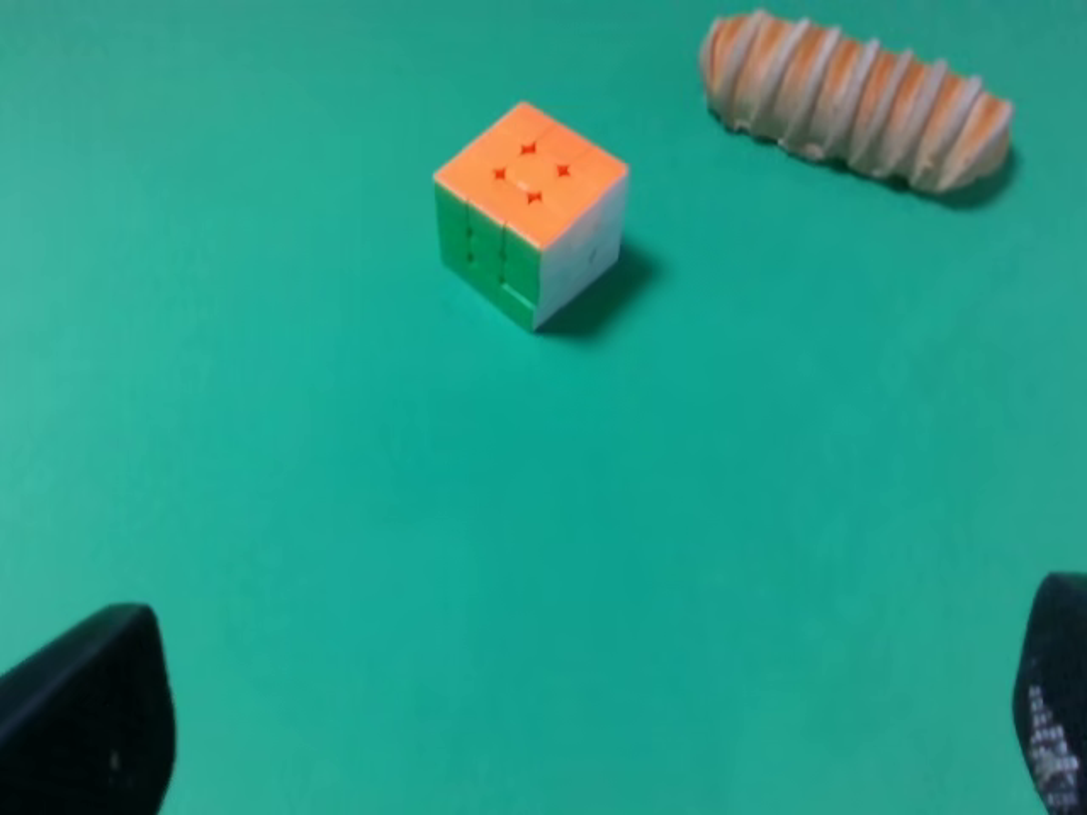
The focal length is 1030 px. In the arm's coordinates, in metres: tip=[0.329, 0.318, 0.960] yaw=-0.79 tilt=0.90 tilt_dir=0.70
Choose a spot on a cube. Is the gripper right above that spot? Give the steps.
Cube: at (529, 211)
Where the gripper would land: below the image
Error right in the image ≈ 0.008 m
Error up in the image ≈ 0.224 m
Image right, in the arm's axes = (cos(yaw), sin(yaw)) = (cos(-0.79), sin(-0.79)) = (0.704, -0.710)
Image up, in the arm's axes = (-sin(yaw), cos(yaw)) = (0.710, 0.704)
Move = error right * image right + error up * image up = 0.008 * (0.704, -0.710) + 0.224 * (0.710, 0.704) = (0.165, 0.152) m
Goal = tip + move = (0.329, 0.318) + (0.165, 0.152) = (0.494, 0.470) m
Length of the move = sqrt(0.165^2 + 0.152^2) = 0.224 m
Lined up (within 0.02 m)? 0.224 >= 0.02, so no
